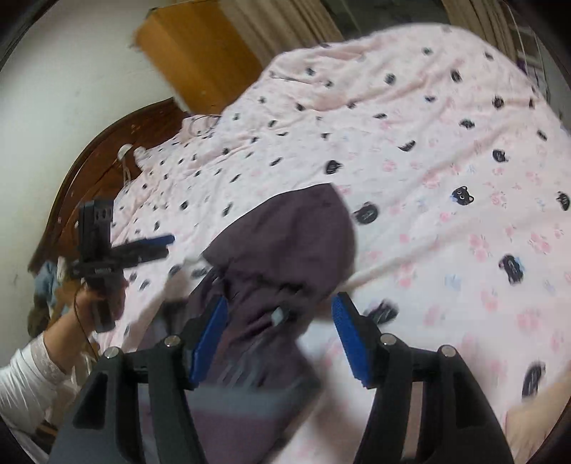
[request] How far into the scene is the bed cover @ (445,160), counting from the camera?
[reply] 22.8 centimetres
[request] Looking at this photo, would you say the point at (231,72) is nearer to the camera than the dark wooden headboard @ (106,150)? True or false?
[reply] false
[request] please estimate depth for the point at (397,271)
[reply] 19.6 centimetres
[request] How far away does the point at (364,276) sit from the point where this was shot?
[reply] 21.4 centimetres
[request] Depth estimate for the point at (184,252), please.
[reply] 45.5 centimetres
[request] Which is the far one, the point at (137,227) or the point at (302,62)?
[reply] the point at (137,227)
